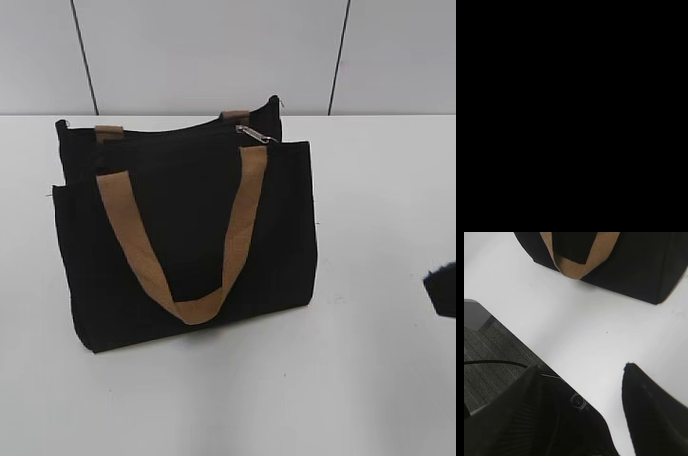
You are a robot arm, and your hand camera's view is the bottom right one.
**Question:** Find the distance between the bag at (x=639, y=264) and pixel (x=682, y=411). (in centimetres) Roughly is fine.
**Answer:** 23 centimetres

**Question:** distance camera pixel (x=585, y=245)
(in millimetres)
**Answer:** 285 millimetres

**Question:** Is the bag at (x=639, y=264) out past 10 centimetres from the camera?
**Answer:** yes

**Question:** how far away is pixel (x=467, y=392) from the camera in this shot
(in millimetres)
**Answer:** 1277 millimetres

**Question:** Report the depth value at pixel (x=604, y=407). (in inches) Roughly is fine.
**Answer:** 13 inches

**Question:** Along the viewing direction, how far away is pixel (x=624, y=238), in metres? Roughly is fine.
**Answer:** 0.25 metres

